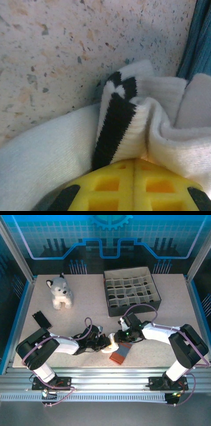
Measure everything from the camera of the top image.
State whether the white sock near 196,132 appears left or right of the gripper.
right

